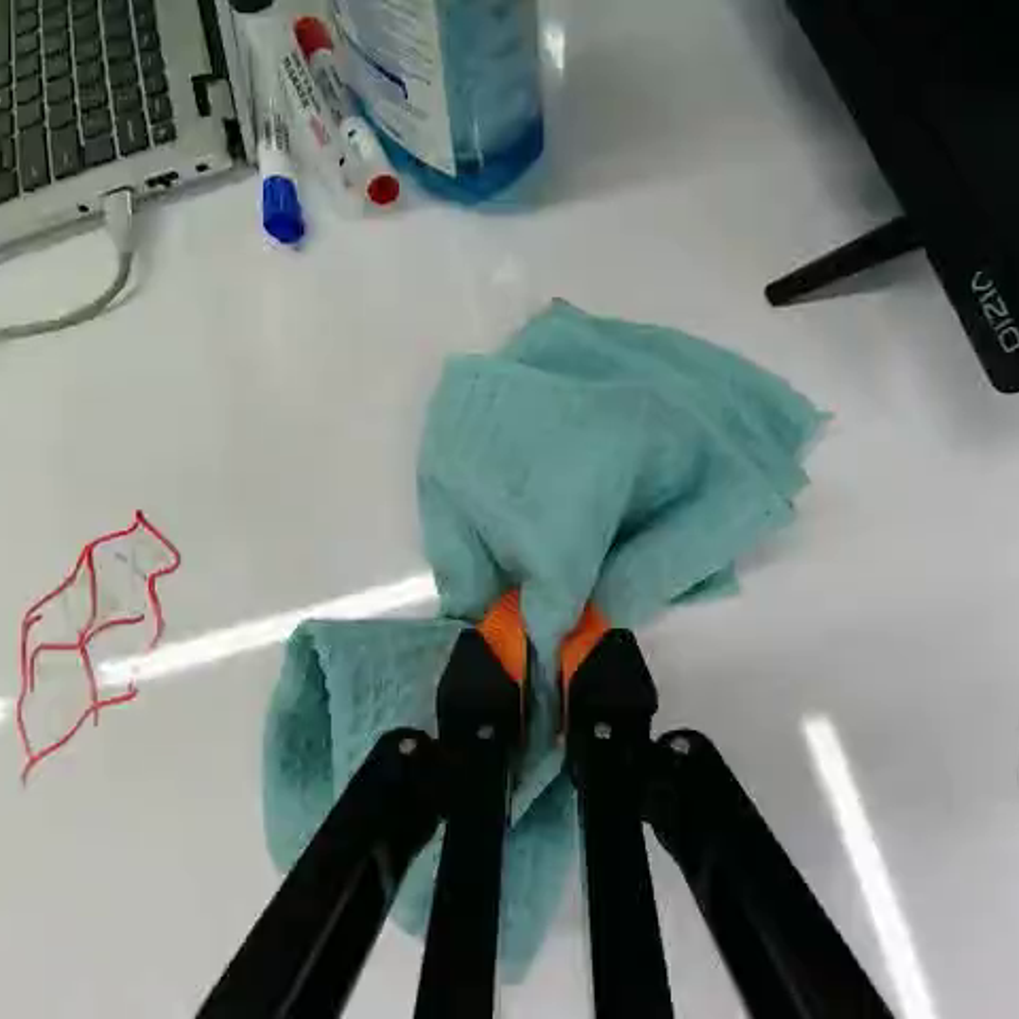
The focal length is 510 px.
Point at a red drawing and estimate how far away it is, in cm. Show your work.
Pixel: (109, 593)
Endpoints: (17, 725), (174, 546)
Size in the image = sqrt((174 - 17)^2 + (725 - 546)^2) = 238 px
Physical size: about 9.9 cm
Distance = focal length * physical size / size in the image = 510 * 9.9 / 238 = 21.2 cm
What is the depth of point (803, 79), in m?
0.27
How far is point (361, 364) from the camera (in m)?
0.24
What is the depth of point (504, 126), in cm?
21.9
